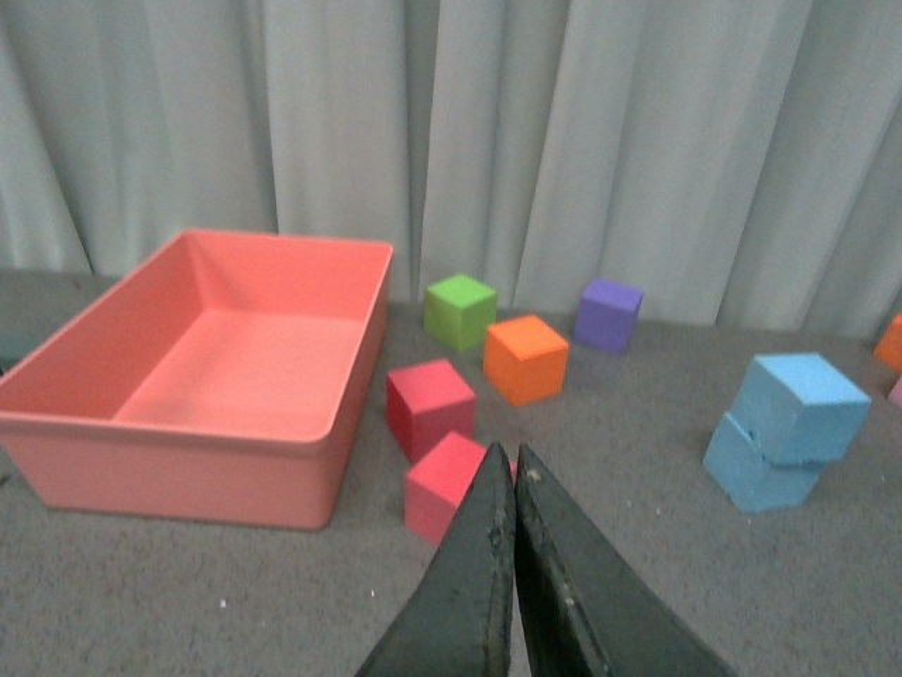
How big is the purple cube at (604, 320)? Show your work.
Real size ≈ 8.0 cm
Endpoints: (597, 347), (616, 282)
Size in the image = sqrt((616 - 597)^2 + (347 - 282)^2) = 68 px
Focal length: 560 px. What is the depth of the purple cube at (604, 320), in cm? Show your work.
Distance from the camera = focal length * real size / size in the image = 560 * 8.0 / 68 = 65.9 cm
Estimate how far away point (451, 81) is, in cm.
58.3
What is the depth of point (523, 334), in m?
0.563
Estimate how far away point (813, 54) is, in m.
0.573
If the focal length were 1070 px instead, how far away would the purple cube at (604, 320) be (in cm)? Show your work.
Distance from the camera = focal length * real size / size in the image = 1070 * 8.0 / 68 = 125.9 cm
